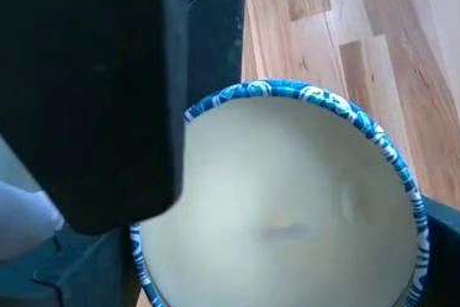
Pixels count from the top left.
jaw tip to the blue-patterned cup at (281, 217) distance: 1.0 cm
